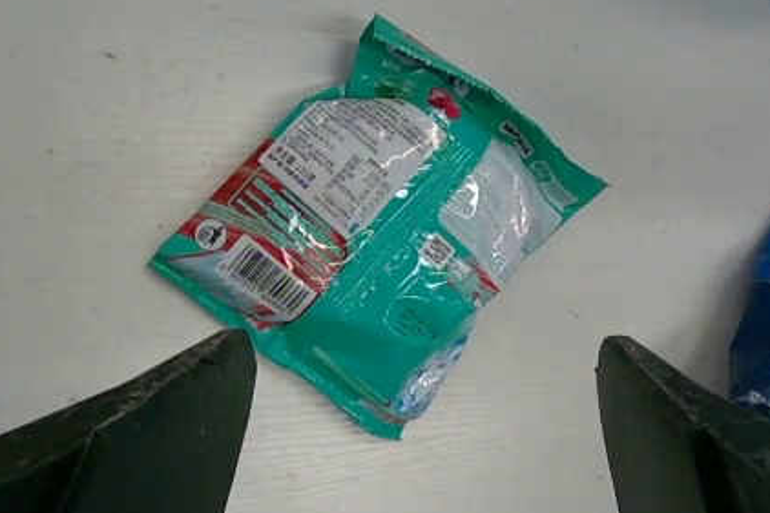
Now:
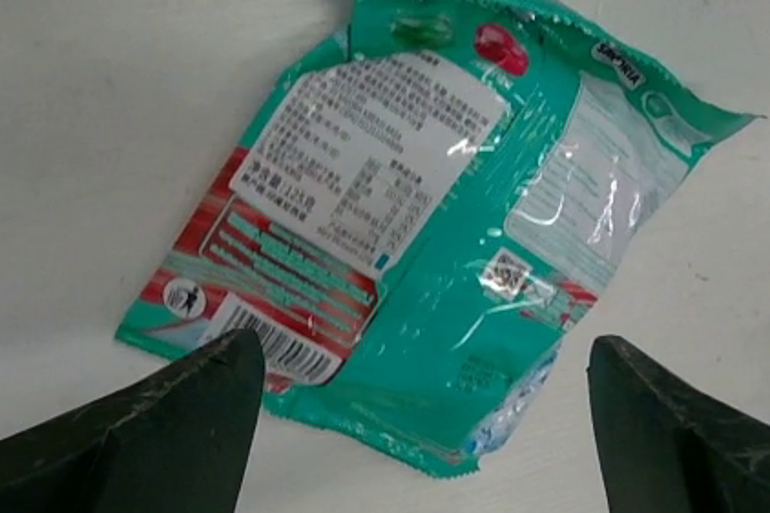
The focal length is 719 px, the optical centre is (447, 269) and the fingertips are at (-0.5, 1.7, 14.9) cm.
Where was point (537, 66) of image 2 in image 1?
[466, 120]
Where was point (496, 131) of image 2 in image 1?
[436, 153]
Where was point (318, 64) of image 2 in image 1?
[326, 97]
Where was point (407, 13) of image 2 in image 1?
[386, 77]
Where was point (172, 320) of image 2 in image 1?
[198, 250]
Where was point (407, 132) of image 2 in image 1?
[381, 141]
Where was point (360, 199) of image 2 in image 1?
[345, 180]
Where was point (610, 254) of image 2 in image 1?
[508, 259]
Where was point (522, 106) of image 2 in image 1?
[454, 141]
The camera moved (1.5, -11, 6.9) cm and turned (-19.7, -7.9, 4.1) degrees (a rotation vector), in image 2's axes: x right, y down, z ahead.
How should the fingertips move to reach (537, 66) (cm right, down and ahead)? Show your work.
Match in image 1: (466, 120)
Lens distortion: small
Without the rotation = (466, 120) rotated by (19.7, 7.9, -4.1) degrees = (555, -180)
Shift in y = -180 - 66 = -246 px
Pixels from centre = -180 - 269 = -449 px
Depth = (focal length × move down - pixels from centre × move ahead) / shift = (719 × (-11) - (-449) × 6.9) / (-246) = (-7909 - (-3098.1)) / (-246) = -4810.9 / (-246) = 19.6 cm
Right of the camera = (x - centre x) × depth / focal length = (537 - 447) × 19.6 / 719 = 2.5 cm
Down from the camera = (y - centre y) × depth / focal length = (66 - 269) × 19.6 / 719 = -5.5 cm
Offset = (right, down, depth) - fingertips = (2.5, -5.5, 19.6) - (-0.5, 1.7, 14.9) = (3.0, -7.2, 4.7) cm
Between the fingers? no
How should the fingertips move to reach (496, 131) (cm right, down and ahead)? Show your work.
Match in image 1: (436, 153)
Lens distortion: small
Without the rotation = (436, 153) rotated by (19.7, 7.9, -4.1) degrees = (522, -132)
Shift in y = -132 - 131 = -263 px
Pixels from centre = -132 - 269 = -401 px
Depth = (focal length × move down - pixels from centre × move ahead) / shift = (719 × (-11) - (-401) × 6.9) / (-263) = (-7909 - (-2766.9)) / (-263) = -5142.1 / (-263) = 19.6 cm
Right of the camera = (x - centre x) × depth / focal length = (496 - 447) × 19.6 / 719 = 1.3 cm
Down from the camera = (y - centre y) × depth / focal length = (131 - 269) × 19.6 / 719 = -3.8 cm
Offset = (right, down, depth) - fingertips = (1.3, -3.8, 19.6) - (-0.5, 1.7, 14.9) = (1.8, -5.5, 4.7) cm
Between the fingers? no
